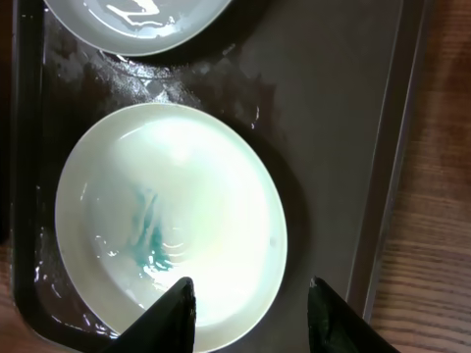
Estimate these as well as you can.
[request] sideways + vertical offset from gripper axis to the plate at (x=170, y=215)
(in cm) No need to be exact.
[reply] Left 6 cm, then down 6 cm.
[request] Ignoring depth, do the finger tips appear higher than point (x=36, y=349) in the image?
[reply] Yes.
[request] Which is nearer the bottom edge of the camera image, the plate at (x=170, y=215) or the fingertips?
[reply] The fingertips.
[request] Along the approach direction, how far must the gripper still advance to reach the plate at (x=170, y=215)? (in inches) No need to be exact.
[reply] 6 in.
